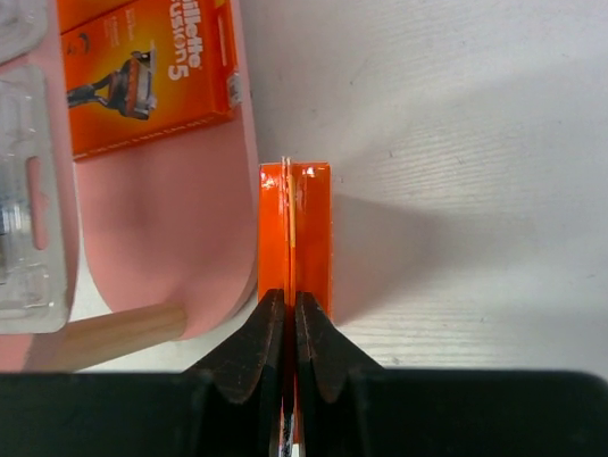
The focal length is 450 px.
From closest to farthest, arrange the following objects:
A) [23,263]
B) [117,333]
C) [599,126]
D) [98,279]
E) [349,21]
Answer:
[23,263], [599,126], [117,333], [349,21], [98,279]

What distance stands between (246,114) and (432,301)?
7.21 inches

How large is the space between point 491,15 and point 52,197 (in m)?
0.266

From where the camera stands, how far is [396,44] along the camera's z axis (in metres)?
0.301

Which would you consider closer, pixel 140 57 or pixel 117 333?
pixel 117 333

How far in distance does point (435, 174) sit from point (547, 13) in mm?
111

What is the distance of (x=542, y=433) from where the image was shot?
0.031m

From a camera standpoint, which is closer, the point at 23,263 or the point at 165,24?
the point at 23,263

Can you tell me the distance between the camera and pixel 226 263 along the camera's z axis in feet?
1.073

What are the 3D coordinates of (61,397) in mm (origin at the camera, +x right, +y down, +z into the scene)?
(-18, 12, 32)

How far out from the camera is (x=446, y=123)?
29.0cm

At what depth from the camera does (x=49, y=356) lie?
18.1 cm

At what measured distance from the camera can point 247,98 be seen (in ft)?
1.066

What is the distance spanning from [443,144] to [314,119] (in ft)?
0.306

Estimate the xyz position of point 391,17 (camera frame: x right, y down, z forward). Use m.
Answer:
(0.059, -0.141, 0.303)

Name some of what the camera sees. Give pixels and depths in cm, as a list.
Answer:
- pink tier [157,226]: 35.3 cm

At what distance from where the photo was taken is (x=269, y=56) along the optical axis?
0.340m

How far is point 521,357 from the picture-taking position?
0.273 metres
